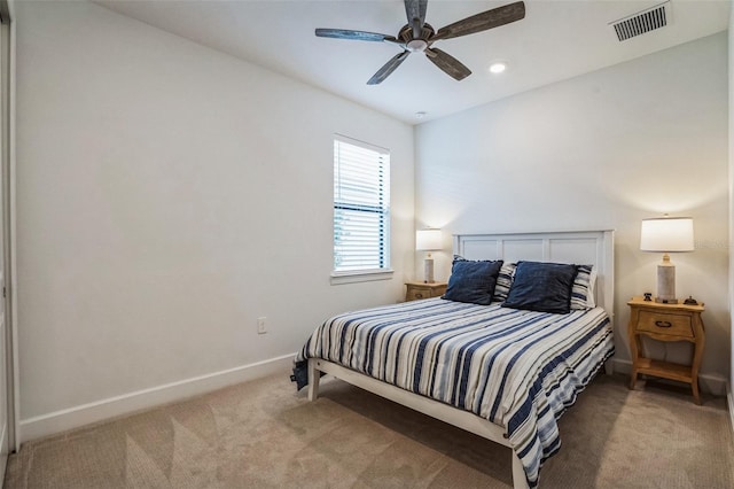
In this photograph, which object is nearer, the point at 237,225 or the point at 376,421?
the point at 376,421

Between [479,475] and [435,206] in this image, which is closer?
[479,475]

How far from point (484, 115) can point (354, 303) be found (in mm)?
2510

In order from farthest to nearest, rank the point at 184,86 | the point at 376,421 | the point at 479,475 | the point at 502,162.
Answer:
the point at 502,162 → the point at 184,86 → the point at 376,421 → the point at 479,475

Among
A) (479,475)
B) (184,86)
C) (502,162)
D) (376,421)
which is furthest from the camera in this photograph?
(502,162)

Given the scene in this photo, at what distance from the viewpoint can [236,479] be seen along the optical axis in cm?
173

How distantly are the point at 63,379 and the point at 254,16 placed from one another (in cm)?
261

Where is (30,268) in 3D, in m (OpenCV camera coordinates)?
(-1.95, 0.14, 2.10)

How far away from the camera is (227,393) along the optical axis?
2.74 m

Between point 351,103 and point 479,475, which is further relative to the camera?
point 351,103

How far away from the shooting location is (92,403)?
7.47ft

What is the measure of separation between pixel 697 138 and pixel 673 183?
362mm

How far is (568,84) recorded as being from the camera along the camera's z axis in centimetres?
340

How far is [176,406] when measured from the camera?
8.20ft

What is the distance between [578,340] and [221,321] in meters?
2.56

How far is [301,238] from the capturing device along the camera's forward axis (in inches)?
135

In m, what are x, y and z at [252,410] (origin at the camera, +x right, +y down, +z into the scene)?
(-0.77, 1.12, 2.45)

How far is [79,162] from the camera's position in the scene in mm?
2250

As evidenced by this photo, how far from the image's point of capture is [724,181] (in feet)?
8.92

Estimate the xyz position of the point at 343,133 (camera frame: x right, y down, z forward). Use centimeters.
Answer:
(-25, -116, 381)

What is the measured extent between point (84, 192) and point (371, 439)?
91.0 inches

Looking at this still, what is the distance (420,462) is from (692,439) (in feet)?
5.15

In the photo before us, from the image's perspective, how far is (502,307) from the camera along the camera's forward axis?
2.99m
